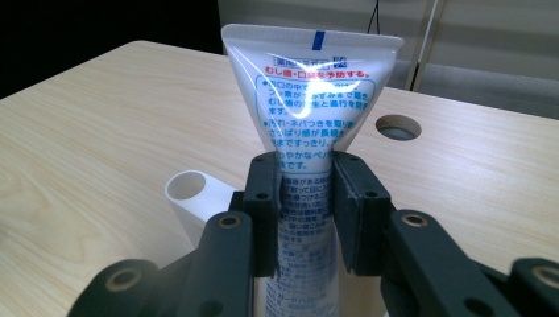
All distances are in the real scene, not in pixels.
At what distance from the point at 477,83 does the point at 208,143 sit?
56.60 inches

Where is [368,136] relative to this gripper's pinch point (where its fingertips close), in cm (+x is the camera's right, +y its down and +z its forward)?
(9.2, -3.3, 20.7)

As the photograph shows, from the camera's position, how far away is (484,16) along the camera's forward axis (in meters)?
1.10

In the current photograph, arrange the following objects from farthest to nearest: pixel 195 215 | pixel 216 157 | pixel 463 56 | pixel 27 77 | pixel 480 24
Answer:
pixel 463 56
pixel 480 24
pixel 27 77
pixel 216 157
pixel 195 215

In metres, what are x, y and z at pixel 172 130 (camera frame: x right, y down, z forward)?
(-0.130, -0.036, 0.350)

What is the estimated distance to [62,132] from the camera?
36.1 centimetres

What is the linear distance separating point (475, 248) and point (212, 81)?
38.2cm

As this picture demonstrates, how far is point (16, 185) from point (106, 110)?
5.53 inches

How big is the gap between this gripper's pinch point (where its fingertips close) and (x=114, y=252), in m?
0.20

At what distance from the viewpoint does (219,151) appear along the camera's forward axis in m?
0.32

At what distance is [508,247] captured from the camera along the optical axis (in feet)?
0.70

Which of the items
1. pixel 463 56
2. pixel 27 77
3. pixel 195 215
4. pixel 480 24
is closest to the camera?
pixel 195 215

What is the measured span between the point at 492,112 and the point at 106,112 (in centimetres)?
49.3

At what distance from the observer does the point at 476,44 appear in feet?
3.87

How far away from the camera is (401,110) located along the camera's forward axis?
351mm

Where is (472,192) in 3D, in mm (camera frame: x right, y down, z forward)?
(174, 29, 254)

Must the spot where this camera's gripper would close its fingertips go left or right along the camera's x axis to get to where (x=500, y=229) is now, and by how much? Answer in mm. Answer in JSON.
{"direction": "right", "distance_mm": 167}

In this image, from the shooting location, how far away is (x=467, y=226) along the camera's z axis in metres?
0.23

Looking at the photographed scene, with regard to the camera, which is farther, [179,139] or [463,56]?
[463,56]

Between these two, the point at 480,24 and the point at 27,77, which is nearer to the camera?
the point at 27,77

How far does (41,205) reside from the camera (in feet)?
0.90

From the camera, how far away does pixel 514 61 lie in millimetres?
1164

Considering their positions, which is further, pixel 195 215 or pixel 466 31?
pixel 466 31

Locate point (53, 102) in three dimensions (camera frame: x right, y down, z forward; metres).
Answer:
(-0.333, -0.084, 0.419)

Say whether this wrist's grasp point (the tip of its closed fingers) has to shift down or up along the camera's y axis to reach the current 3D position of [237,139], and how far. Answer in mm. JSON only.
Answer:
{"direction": "up", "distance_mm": 31}

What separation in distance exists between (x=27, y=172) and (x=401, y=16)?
137.9 cm

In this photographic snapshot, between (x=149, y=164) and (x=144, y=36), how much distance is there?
0.90m
